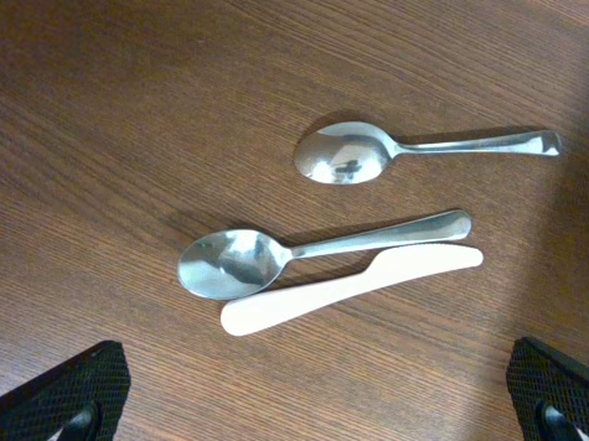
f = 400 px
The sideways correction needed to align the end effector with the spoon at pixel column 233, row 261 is five centimetres left.
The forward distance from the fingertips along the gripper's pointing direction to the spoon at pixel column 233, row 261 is thirteen centimetres.
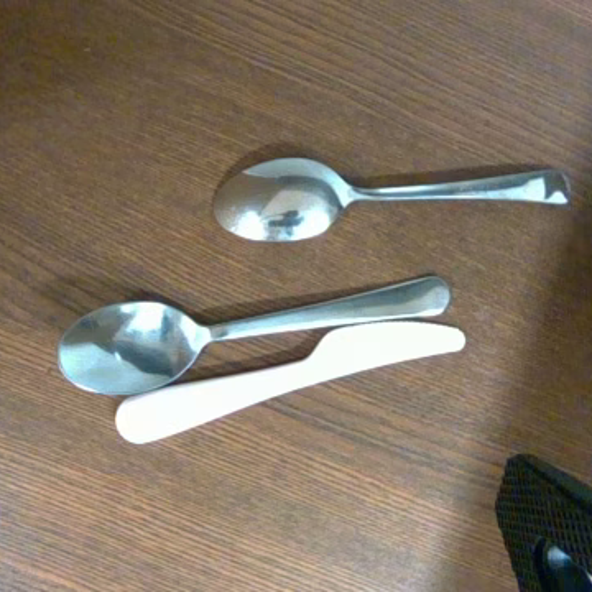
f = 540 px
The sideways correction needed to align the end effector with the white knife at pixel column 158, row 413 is four centimetres left.
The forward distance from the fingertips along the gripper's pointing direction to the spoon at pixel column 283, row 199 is nineteen centimetres.
